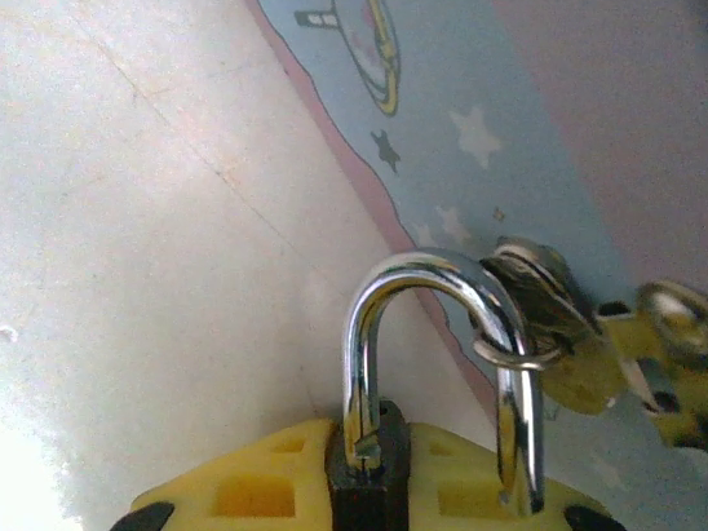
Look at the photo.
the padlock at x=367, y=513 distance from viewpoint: 6.6 centimetres
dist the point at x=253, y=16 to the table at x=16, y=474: 8.6 centimetres
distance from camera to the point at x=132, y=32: 8.3 centimetres
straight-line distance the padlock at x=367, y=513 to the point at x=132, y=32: 8.2 centimetres
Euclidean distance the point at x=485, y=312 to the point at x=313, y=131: 5.0 centimetres
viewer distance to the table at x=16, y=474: 8.2 centimetres
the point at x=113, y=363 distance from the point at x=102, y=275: 1.5 centimetres
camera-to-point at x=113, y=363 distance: 8.5 centimetres
